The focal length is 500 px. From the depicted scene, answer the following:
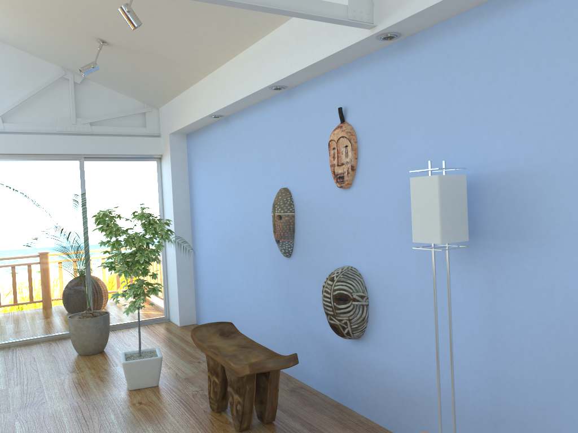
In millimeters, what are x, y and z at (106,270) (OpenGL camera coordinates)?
(-2089, -625, -5745)

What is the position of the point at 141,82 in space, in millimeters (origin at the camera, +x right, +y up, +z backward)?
(-1531, 1401, -5211)

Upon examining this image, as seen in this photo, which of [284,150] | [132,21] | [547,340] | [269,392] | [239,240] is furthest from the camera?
[239,240]

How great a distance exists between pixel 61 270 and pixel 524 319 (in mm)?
4826

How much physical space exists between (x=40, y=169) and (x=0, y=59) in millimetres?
1193

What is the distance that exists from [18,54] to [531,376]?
5.54 m

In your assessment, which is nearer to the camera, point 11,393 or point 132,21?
point 132,21

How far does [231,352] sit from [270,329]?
1.07m

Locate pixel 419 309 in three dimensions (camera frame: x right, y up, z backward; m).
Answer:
(0.69, -0.50, -2.66)

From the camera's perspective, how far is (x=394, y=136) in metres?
2.75

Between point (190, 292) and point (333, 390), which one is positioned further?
point (190, 292)

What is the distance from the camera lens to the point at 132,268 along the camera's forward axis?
3.76m

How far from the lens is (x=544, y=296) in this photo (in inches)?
80.2

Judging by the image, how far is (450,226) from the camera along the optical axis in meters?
2.20

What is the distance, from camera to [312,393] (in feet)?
11.6

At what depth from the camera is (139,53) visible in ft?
14.7

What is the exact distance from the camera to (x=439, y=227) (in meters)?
2.17

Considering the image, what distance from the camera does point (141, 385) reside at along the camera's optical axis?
3.80m

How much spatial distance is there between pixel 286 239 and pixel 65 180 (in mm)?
3030

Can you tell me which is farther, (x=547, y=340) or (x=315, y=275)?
(x=315, y=275)

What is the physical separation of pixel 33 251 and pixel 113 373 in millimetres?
1927

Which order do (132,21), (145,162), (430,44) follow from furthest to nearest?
(145,162), (132,21), (430,44)

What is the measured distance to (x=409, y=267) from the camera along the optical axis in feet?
8.88
